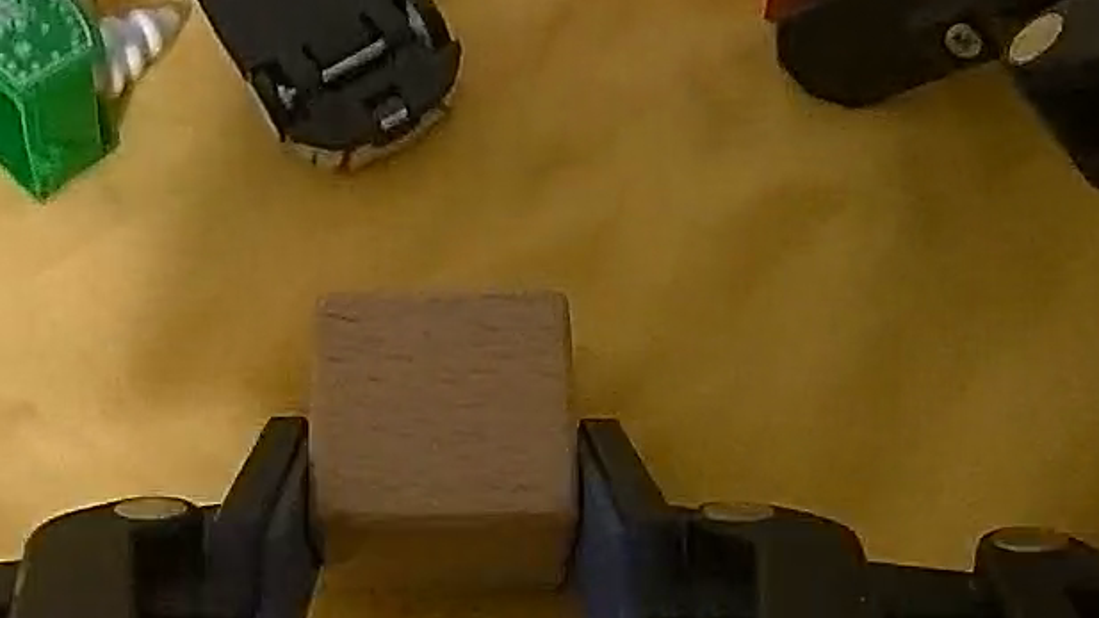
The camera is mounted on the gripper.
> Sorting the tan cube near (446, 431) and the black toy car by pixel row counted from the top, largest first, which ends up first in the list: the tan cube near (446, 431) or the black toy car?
the tan cube
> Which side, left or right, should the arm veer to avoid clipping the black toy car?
right
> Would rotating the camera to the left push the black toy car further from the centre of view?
no
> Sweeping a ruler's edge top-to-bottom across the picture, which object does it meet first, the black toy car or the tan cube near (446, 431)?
the black toy car
